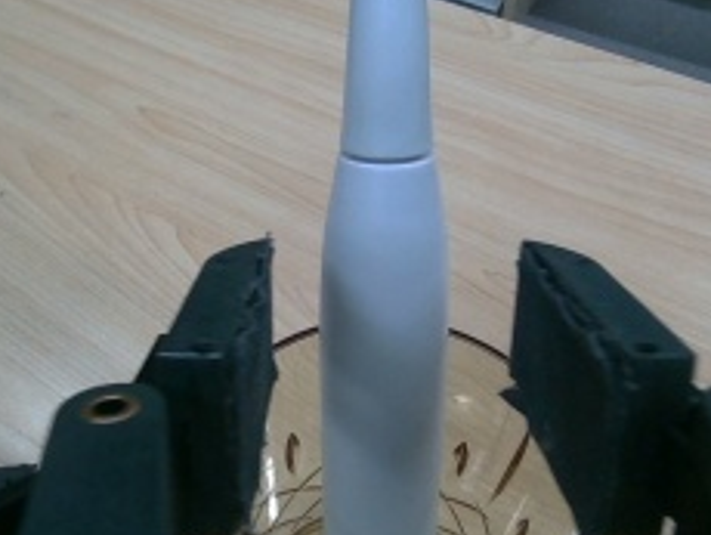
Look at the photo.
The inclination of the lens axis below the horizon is 51°.
